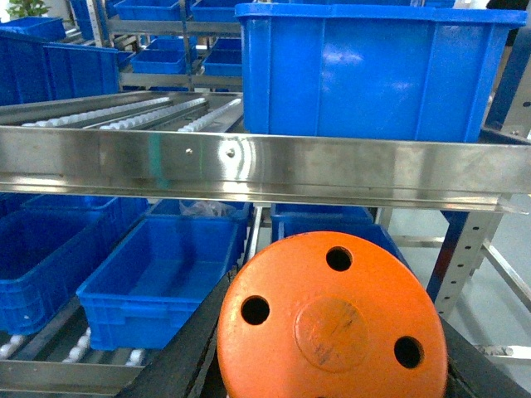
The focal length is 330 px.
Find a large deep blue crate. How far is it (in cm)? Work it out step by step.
Position in the image: (373, 70)
Opposite edges: (242, 63), (495, 73)
Size in the image = √((495 - 242)² + (73 - 63)²) = 253 px
Physical size ≈ 32.0 cm
Distance from the camera = focal length · physical size / size in the image = 330 · 32.0 / 253 = 41.7 cm
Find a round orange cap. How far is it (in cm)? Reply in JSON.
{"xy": [332, 318], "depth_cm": 6.4}
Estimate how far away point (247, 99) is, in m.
0.446
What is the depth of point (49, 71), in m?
0.884
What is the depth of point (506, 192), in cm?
47.2
